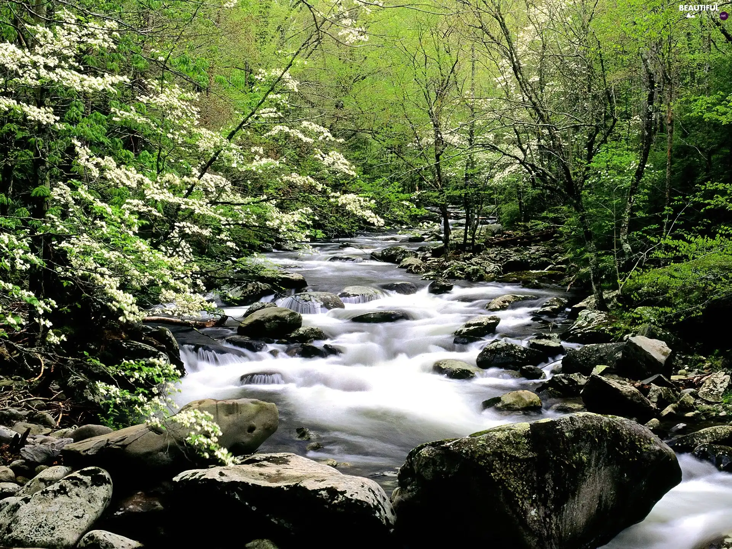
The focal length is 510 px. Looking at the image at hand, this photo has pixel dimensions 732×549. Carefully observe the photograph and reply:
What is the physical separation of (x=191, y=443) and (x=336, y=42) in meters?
4.54

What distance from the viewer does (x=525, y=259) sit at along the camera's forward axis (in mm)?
18719

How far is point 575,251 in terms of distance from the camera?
48.3 feet

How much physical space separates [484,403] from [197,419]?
5639 mm

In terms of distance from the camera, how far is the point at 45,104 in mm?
6723

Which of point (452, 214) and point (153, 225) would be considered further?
point (452, 214)

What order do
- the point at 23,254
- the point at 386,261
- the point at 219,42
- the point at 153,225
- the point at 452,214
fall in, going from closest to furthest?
1. the point at 23,254
2. the point at 153,225
3. the point at 219,42
4. the point at 386,261
5. the point at 452,214

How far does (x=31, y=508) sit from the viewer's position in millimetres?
4723

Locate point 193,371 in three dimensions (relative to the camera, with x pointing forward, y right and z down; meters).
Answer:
(9.95, -3.36, 1.90)

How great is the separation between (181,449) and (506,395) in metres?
5.42

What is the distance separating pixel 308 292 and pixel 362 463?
336 inches

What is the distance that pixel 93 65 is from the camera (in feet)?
27.0

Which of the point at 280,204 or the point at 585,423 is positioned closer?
the point at 585,423

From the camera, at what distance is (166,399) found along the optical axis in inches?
193

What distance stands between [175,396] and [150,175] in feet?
12.5

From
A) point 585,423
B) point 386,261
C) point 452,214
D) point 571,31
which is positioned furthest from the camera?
point 452,214

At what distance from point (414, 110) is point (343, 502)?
56.8 ft

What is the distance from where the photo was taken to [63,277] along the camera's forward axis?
6.07 m

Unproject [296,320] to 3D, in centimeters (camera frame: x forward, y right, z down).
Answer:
(1191, -163, 107)

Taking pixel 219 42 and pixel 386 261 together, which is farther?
pixel 386 261

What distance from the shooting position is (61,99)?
8203 millimetres

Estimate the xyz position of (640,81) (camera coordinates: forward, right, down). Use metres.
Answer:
(13.26, 7.15, -5.02)

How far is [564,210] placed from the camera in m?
15.0
